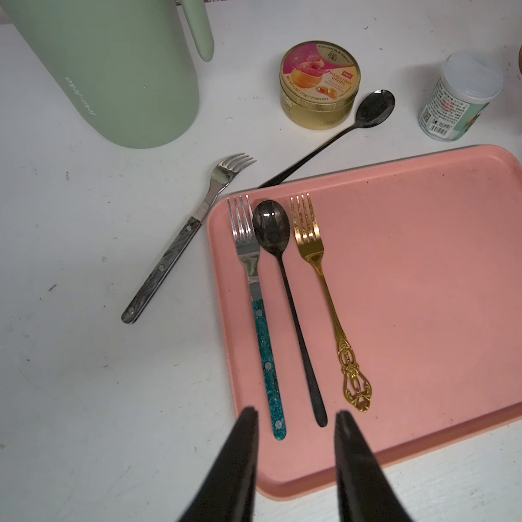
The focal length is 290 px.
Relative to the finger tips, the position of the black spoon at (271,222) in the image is higher.
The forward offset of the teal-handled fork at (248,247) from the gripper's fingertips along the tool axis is 21.1 centimeters.
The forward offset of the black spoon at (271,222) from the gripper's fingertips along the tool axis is 22.3 centimeters.
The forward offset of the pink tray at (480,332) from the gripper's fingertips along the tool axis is 17.0 centimeters.
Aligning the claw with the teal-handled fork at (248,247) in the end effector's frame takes 5.3 centimeters to the left and 4.2 centimeters down.
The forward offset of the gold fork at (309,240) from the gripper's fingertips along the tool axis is 22.5 centimeters.
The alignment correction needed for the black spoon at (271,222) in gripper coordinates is 2.9 centimeters to the left and 2.0 centimeters down.
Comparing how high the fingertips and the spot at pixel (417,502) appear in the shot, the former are higher.
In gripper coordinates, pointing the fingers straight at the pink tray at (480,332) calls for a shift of 18.4 centimeters to the right and 11.3 centimeters down.
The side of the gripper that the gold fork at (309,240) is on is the right.
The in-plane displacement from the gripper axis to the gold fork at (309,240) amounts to 1.0 centimeters to the right and 4.1 centimeters down.
